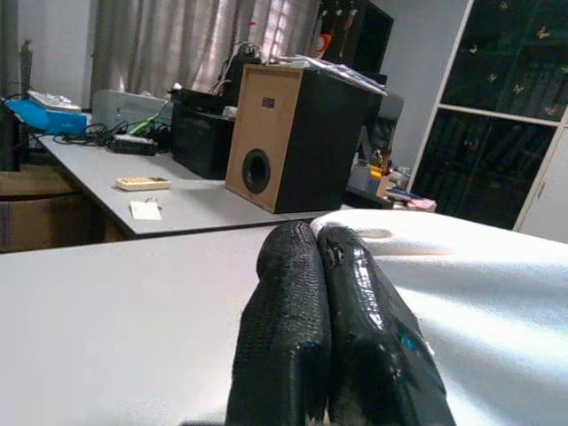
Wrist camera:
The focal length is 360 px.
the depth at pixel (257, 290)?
~2.7 in

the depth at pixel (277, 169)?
~34.4 in

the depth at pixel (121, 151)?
~44.9 in

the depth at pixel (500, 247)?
~4.0 in

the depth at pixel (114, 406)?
~12.0 in

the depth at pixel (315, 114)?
~34.1 in

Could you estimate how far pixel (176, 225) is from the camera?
~27.5 in

